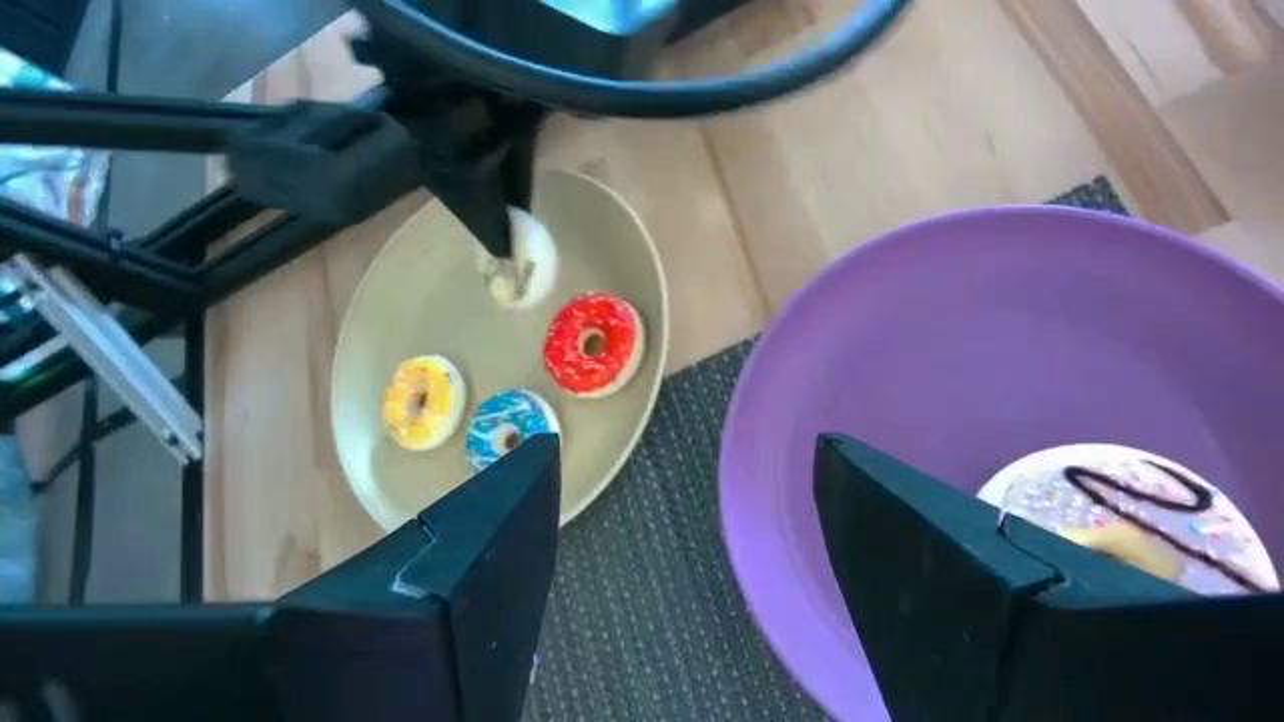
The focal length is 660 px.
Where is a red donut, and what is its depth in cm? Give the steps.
Location: (594, 341)
Edges: (593, 291), (593, 396)
Size in pixels = 396 - 291 = 105 px
Real size ≈ 4.9 cm
Distance = focal length × real size / size in pixels = 660 × 4.9 / 105 = 30.8 cm
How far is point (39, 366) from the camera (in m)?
0.505
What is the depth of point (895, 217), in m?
0.280
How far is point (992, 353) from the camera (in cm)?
24.6
